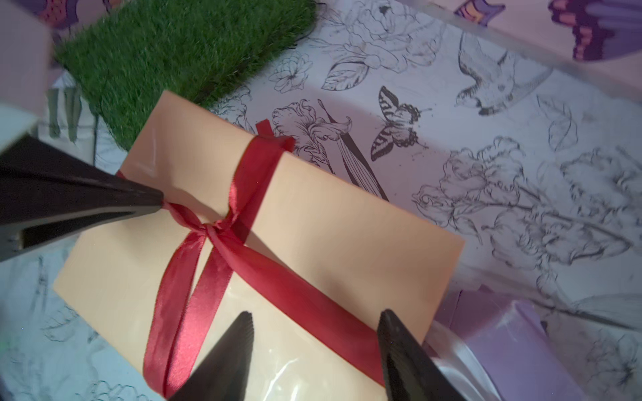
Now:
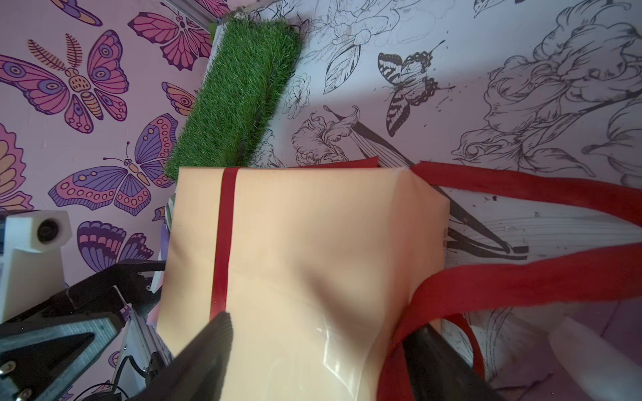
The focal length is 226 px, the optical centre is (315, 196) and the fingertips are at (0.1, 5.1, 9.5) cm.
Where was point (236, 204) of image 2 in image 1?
[271, 184]
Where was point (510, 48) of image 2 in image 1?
[466, 142]
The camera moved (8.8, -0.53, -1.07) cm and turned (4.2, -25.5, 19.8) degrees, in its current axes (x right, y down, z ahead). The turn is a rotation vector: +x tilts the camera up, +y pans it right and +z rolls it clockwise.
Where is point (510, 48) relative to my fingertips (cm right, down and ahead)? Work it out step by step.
Match in image 1: (466, 142)
Lens distortion: small
With the camera's turn undone = (466, 142) rotated by (-4.2, 25.5, -19.8) degrees = (631, 39)
Disparity in x = 631 - 510 = 121 px
Pixels from centre = 631 - 315 = 316 px
Depth = (focal length * move right - pixels from centre * move ahead) / disparity = (226 * 8.8 - 316 * (-1.07)) / 121 = (1988.8 - (-338.12)) / 121 = 2326.92 / 121 = 19.2 cm
Right of the camera ~ 16.6 cm
Down from the camera ~ -11.8 cm
From the fingertips = (right, down, depth) - fingertips = (16.6, -11.8, 19.2) - (0.1, 5.1, 9.5) = (16.5, -16.9, 9.7) cm
Between the fingers? no
